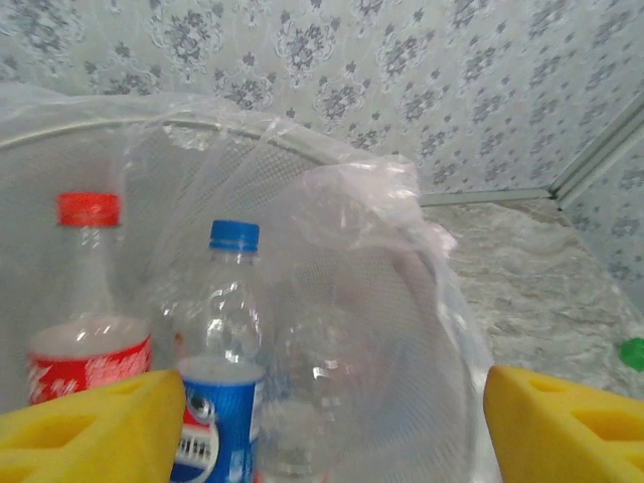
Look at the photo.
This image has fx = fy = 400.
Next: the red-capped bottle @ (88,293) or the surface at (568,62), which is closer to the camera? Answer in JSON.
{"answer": "red-capped bottle @ (88,293)"}
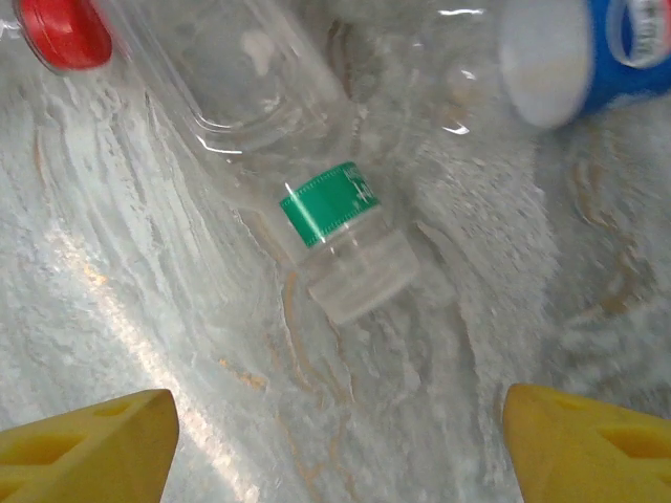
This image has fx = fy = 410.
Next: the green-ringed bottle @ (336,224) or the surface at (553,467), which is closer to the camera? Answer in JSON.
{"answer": "surface at (553,467)"}
